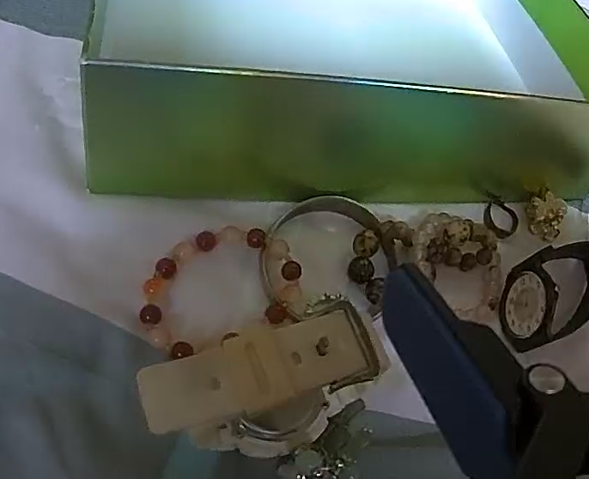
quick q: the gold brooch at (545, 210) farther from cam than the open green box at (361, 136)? yes
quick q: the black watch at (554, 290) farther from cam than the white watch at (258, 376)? yes
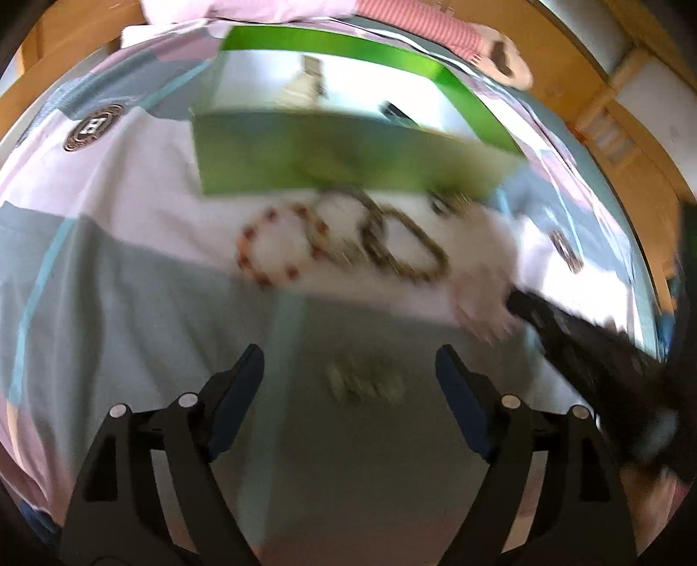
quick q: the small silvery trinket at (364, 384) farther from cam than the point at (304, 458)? yes
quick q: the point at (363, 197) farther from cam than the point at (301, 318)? yes
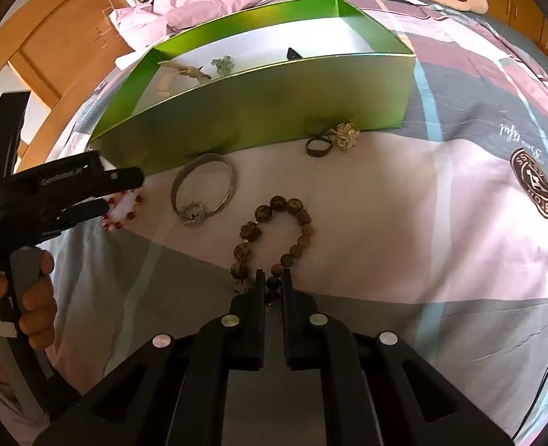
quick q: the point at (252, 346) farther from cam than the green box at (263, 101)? no
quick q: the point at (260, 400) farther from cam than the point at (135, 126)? no
